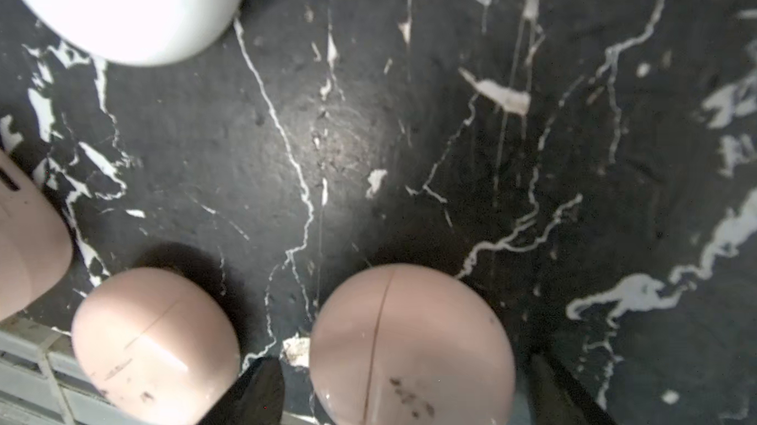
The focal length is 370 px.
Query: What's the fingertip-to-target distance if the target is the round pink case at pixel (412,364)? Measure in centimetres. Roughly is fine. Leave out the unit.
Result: 2
